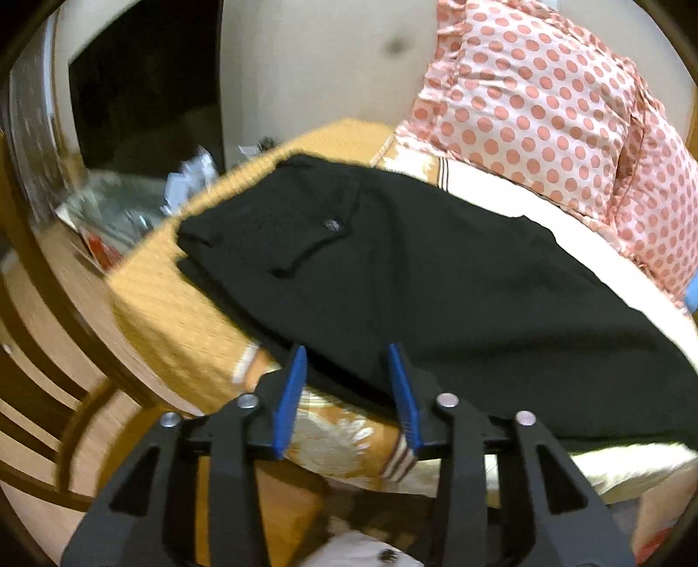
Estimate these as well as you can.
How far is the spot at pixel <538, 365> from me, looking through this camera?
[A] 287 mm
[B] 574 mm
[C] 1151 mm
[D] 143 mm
D
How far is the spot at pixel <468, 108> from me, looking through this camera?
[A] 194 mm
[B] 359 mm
B
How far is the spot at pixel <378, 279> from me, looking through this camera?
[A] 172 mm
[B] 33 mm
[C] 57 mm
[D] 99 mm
A
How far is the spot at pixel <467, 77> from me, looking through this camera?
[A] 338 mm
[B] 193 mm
A
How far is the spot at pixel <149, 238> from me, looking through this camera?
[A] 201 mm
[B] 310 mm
A
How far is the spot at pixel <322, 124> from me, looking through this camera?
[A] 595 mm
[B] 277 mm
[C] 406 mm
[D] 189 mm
A
